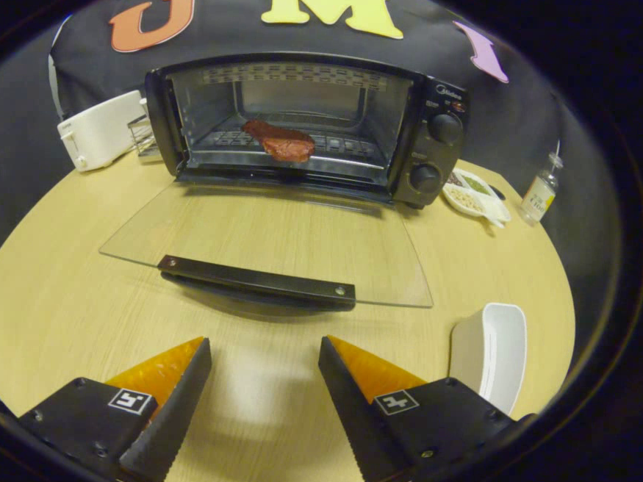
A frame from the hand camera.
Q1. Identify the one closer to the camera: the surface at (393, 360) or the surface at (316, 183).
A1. The surface at (393, 360).

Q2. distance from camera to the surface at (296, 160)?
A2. 229 millimeters.

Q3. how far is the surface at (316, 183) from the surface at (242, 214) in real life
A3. 94 millimeters.

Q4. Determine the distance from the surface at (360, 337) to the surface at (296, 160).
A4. 197 millimeters.

